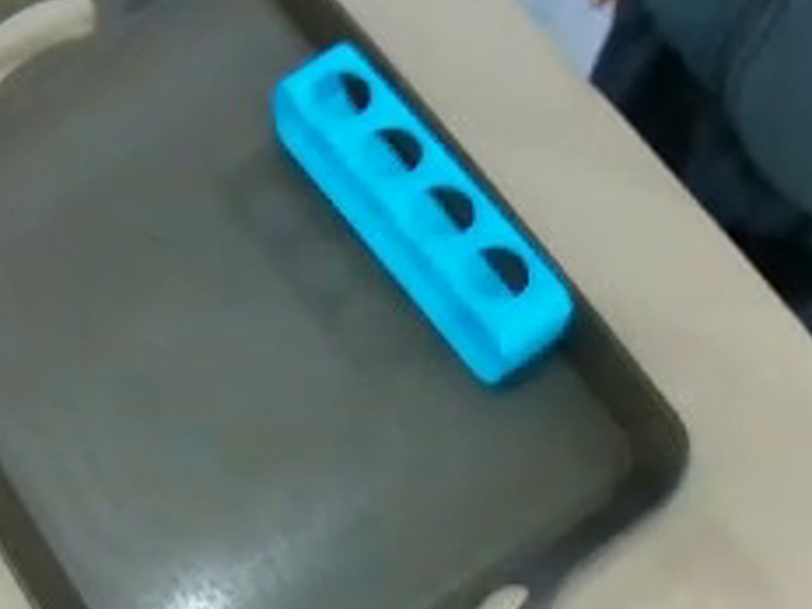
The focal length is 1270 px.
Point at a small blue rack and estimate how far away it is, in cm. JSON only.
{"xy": [358, 138], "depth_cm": 57.7}
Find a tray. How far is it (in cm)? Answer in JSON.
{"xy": [250, 488], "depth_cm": 58.1}
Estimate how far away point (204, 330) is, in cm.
60.9
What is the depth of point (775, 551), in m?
0.56
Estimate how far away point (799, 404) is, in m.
0.58
